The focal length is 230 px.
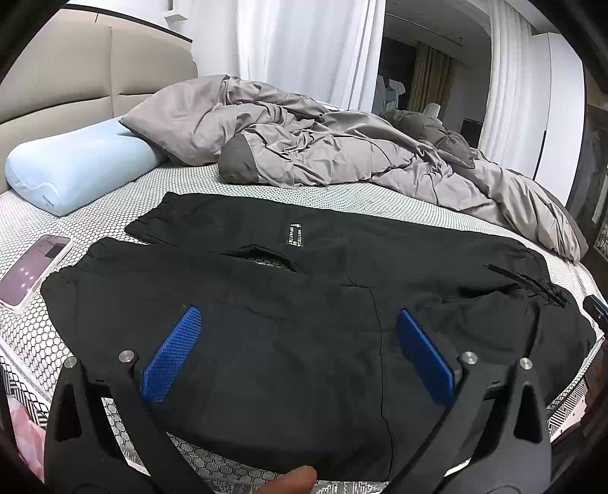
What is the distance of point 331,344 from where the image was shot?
7.07 inches

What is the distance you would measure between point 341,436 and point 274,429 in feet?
0.151

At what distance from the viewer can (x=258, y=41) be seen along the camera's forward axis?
3.973 ft

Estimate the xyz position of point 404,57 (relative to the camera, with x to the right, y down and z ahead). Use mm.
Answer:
(1693, -2919, 2601)

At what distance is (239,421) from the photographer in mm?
117

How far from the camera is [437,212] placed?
1.922ft

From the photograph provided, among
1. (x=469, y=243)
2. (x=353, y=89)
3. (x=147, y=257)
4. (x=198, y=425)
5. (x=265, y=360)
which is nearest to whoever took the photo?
(x=198, y=425)

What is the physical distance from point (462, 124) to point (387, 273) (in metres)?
3.947

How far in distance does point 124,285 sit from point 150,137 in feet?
1.605

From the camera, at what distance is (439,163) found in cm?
68.7

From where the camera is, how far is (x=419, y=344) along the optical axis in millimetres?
83

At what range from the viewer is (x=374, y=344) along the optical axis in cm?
18.2

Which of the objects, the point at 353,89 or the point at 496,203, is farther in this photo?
the point at 353,89

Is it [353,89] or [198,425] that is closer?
[198,425]

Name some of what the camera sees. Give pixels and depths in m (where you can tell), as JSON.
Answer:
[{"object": "black pants", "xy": [304, 303], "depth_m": 0.212}, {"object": "light blue pillow", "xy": [71, 171]}, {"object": "rumpled grey duvet", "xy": [342, 151], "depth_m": 0.648}, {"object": "phone", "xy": [34, 270]}, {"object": "white printed label", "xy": [295, 235], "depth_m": 0.320}]

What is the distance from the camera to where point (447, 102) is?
2.769 metres

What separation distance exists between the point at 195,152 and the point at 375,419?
0.654 metres

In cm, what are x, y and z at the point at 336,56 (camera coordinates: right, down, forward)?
(27.7, -133.2, 129.3)
